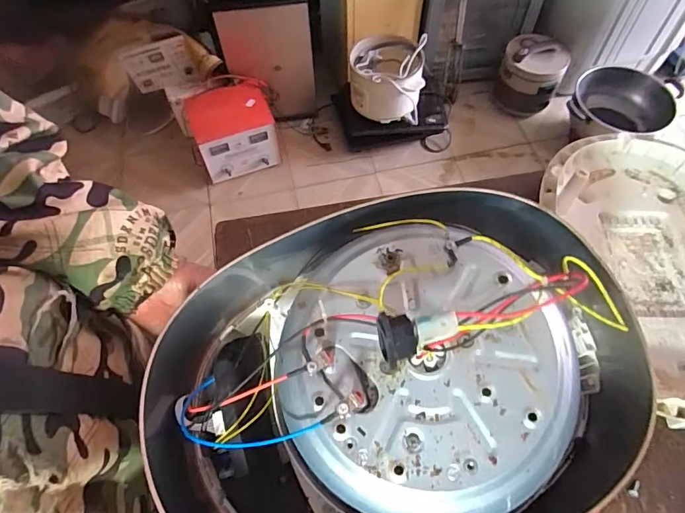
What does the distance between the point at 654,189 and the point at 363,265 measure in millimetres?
440

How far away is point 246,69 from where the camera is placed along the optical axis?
1417 millimetres

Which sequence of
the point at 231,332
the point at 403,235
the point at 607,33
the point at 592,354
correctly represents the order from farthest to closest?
the point at 607,33 → the point at 231,332 → the point at 592,354 → the point at 403,235

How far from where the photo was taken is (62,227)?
0.34 meters

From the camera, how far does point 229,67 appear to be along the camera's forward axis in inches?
55.66

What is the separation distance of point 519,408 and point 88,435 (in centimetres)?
29.3

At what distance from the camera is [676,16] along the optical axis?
149.4 centimetres

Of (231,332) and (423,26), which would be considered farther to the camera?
(423,26)

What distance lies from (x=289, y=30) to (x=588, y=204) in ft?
3.43

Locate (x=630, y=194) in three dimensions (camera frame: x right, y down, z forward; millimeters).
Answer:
(353, -77, 557)

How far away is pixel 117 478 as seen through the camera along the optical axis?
1.146 feet

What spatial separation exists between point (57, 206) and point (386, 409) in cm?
29.5

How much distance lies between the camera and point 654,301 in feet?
1.68

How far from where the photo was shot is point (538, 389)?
296 mm

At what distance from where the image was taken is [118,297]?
15.24 inches

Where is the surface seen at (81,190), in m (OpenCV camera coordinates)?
(-0.216, -0.055, 0.376)

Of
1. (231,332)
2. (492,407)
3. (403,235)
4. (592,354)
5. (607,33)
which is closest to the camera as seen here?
(492,407)

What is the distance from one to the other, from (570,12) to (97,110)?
157.2 centimetres

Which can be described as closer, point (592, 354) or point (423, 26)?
point (592, 354)

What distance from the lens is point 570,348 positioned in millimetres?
319

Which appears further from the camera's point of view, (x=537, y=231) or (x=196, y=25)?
(x=196, y=25)

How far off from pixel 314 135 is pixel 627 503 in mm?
1393

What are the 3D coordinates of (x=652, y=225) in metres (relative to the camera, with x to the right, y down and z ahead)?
(0.374, -0.038, 0.549)
